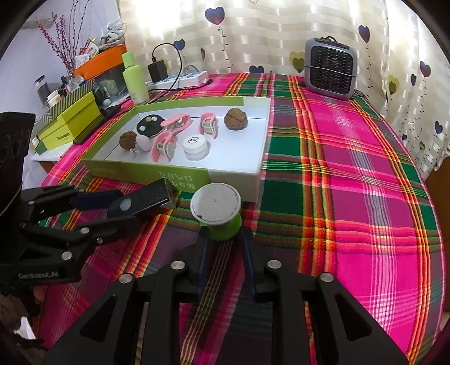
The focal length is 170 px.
<question>Seen from the camera, does reaching the white lid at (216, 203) from its right put the hand between the grey heater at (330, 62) and the white lid? Return JSON.</question>
<answer>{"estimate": "yes"}</answer>
<question>If you stood beside the camera facing the same way as the lens, which side is the grey heater on, right or left? Return JSON.</question>
<answer>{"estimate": "right"}</answer>
<question>When painting this scene from back to front, would the grey heater be painted before the white lid? Return JSON.</question>
<answer>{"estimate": "yes"}</answer>
<question>If a torch held at the camera lights two identical objects, which ends up lit more strongly, the grey heater or the white lid? Return JSON.</question>
<answer>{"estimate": "the white lid"}</answer>
